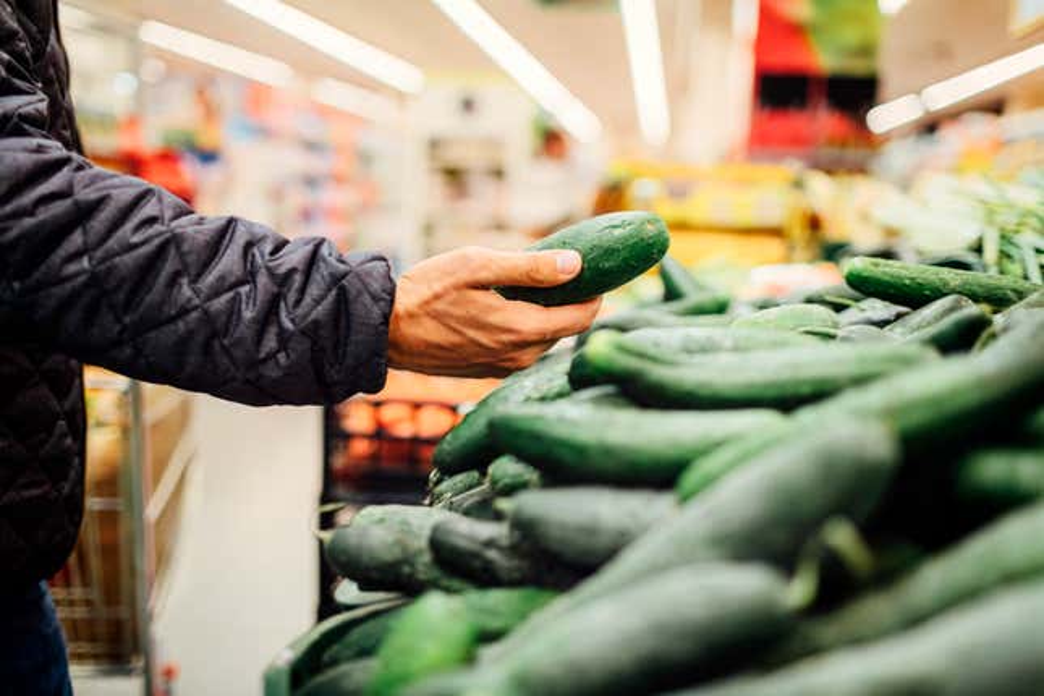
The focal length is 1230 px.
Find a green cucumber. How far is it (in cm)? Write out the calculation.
Pixel: (753, 509)
Endpoints: (497, 648), (895, 444)
Size in the image = √((895 - 497)² + (648 - 444)²) = 447 px
Physical size ≈ 19.0 cm
Depth = focal length · physical size / size in the image = 1230 · 19.0 / 447 = 52.3 cm
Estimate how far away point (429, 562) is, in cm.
63.3
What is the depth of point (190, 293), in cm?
68.0
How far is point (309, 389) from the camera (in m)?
0.71
